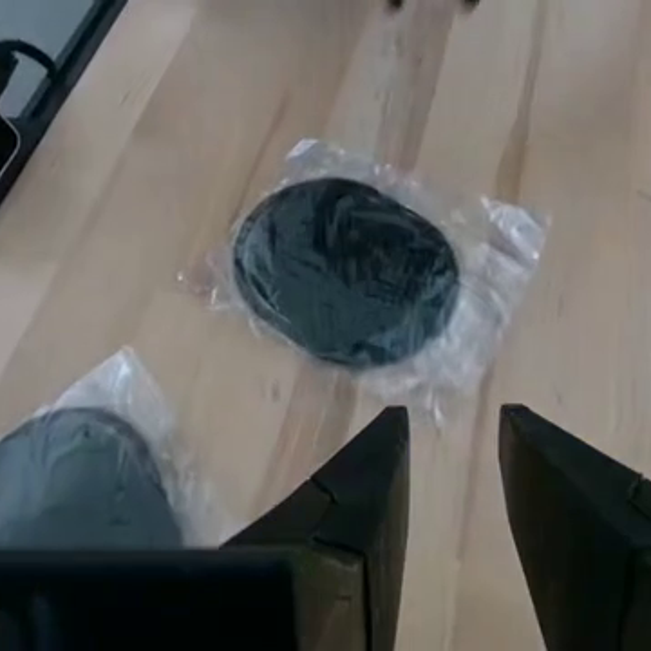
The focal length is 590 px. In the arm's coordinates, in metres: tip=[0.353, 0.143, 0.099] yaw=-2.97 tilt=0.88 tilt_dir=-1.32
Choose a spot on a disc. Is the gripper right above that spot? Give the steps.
Disc: at (348, 272)
Spot straight below the gripper: (454, 530)
Error right in the picture: about -0.038 m
Error up in the picture: about 0.100 m
Picture right, in the arm's axes = (cos(yaw), sin(yaw)) = (cos(-2.97), sin(-2.97)) = (-0.985, -0.171)
Picture up, in the arm's axes = (-sin(yaw), cos(yaw)) = (0.171, -0.985)
Move = error right * picture right + error up * picture up = -0.038 * (-0.985, -0.171) + 0.100 * (0.171, -0.985) = (0.055, -0.092) m
Goal = tip + move = (0.353, 0.143) + (0.055, -0.092) = (0.408, 0.051) m
Length of the move = sqrt(0.055^2 + (-0.092)^2) = 0.107 m
Lined up (within 0.02 m)? 0.107 >= 0.02, so no
